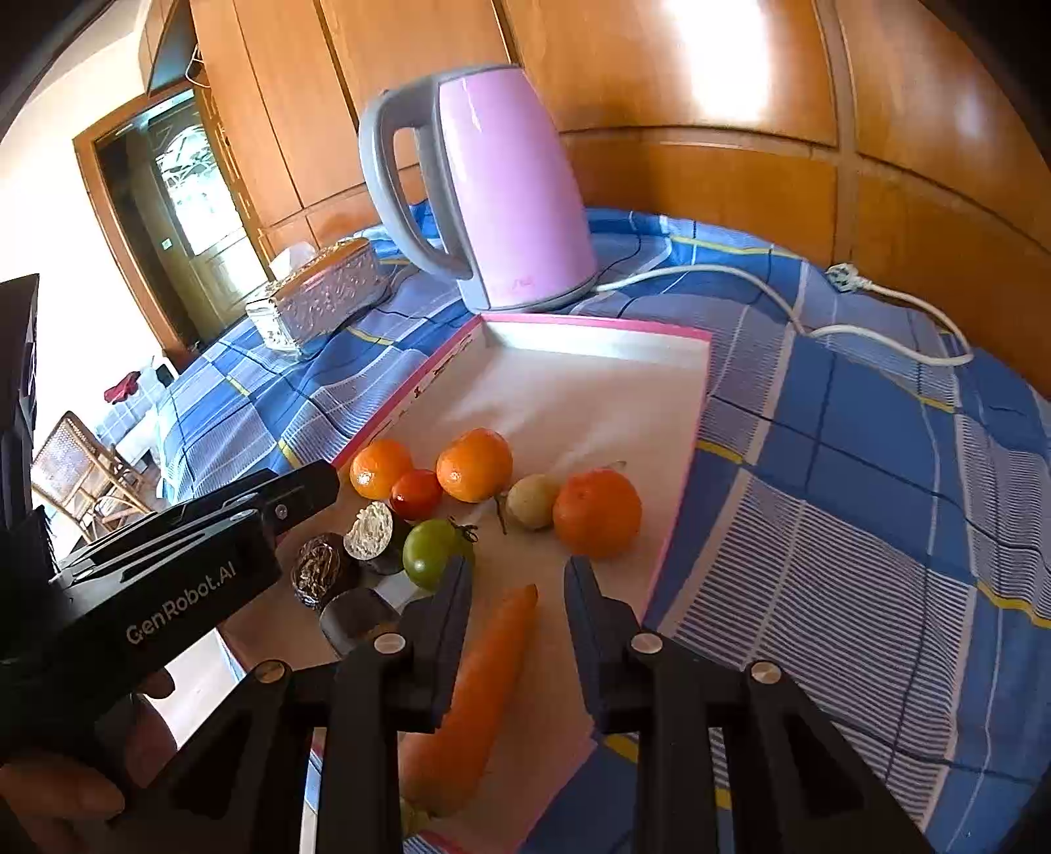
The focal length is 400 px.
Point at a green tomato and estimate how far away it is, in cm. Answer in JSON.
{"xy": [428, 546], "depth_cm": 17.1}
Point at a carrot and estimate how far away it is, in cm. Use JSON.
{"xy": [439, 766], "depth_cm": 9.8}
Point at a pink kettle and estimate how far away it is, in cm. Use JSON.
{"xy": [498, 179], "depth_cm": 27.1}
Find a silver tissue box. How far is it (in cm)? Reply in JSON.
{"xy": [341, 280], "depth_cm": 44.4}
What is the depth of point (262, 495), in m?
0.12
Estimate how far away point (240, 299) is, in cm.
312.3
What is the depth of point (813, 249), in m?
0.31
